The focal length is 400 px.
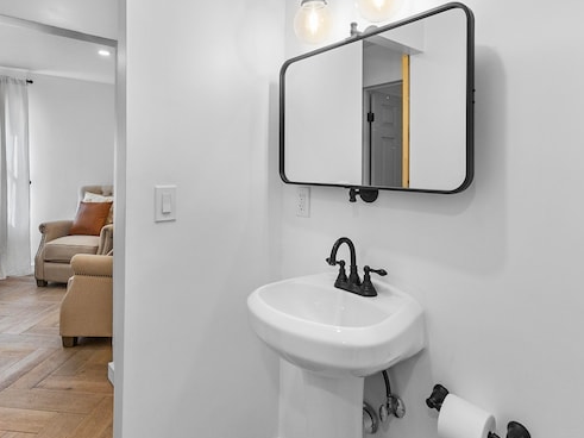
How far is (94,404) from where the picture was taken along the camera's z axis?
7.22 ft

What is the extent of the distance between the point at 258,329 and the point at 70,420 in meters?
1.59

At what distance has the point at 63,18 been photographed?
211cm

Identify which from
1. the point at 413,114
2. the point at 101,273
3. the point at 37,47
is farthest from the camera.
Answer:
the point at 37,47

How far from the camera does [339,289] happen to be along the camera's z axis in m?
1.35

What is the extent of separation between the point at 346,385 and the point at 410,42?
1034mm

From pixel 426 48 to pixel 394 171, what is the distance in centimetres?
36

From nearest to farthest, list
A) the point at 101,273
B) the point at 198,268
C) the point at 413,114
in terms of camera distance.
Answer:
1. the point at 413,114
2. the point at 198,268
3. the point at 101,273

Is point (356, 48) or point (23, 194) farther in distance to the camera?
point (23, 194)

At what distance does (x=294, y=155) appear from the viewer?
157 cm

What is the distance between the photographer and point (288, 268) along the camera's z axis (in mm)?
1703

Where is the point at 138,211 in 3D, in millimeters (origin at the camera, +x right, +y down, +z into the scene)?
(-506, -26, 1276)

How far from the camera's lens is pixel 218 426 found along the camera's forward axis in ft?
5.09

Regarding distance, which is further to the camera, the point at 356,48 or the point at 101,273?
the point at 101,273

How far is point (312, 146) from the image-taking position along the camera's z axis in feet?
4.94

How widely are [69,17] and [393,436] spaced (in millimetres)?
2569

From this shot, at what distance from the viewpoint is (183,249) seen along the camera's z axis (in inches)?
55.4

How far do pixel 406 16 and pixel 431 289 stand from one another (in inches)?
33.5

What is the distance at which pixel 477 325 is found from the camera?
1.12m

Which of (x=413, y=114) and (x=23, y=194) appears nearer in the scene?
(x=413, y=114)

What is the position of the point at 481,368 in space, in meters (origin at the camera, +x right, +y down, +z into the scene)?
(0.51, 0.40, 1.12)

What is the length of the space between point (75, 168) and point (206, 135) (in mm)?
4552

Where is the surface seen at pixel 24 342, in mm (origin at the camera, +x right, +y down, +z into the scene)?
(-2025, 930, 2911)
